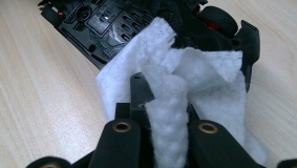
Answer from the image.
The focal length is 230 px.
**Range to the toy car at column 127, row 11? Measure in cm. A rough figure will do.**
13

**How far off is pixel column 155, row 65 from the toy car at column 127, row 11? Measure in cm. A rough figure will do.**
6

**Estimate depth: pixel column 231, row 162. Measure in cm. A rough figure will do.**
6

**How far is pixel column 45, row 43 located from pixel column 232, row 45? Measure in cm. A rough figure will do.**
14

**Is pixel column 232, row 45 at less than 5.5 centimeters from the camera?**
Nope

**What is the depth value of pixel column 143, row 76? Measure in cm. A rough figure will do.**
9

